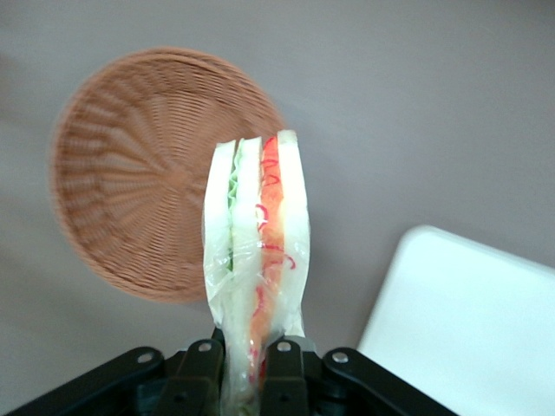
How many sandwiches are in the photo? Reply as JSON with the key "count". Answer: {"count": 1}
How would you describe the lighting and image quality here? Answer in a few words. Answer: Soft, even light; slightly hazy image
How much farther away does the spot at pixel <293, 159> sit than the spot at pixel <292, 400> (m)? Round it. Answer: 0.09 m
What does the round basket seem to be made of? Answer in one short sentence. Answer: It seems to be made of woven wicker or a similar material.
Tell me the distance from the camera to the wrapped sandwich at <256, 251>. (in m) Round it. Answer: 0.15 m
